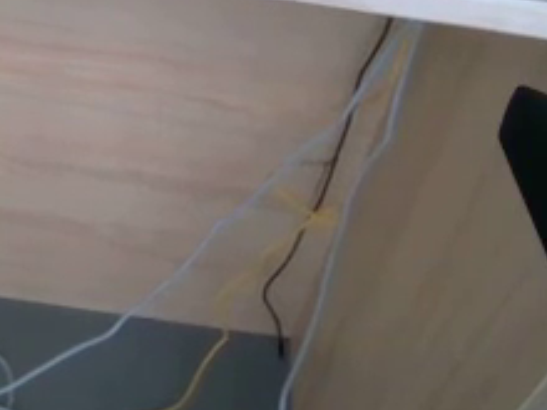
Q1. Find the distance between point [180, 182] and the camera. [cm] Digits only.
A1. 107.4

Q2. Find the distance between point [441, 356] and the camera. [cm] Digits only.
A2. 78.5

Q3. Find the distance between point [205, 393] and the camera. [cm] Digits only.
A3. 122.0

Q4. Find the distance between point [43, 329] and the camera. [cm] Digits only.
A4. 121.6

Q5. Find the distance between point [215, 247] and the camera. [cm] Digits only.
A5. 116.0

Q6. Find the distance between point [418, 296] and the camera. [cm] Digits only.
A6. 84.6

